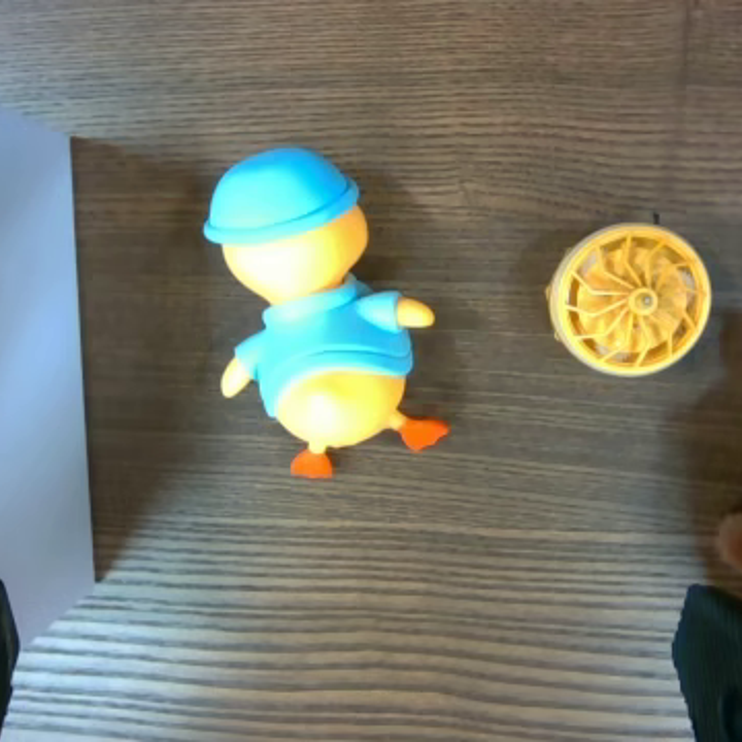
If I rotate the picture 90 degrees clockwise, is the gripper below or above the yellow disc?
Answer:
above
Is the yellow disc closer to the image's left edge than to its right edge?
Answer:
no
